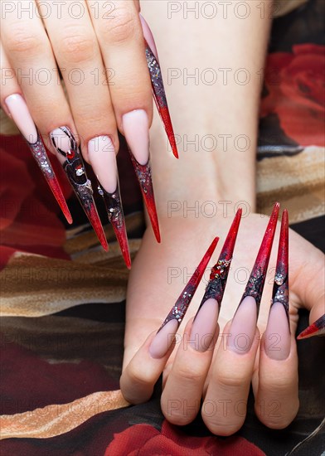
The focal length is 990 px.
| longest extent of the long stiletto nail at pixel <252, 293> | 5.8 cm. |
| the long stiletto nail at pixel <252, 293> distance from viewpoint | 37.4 cm. |
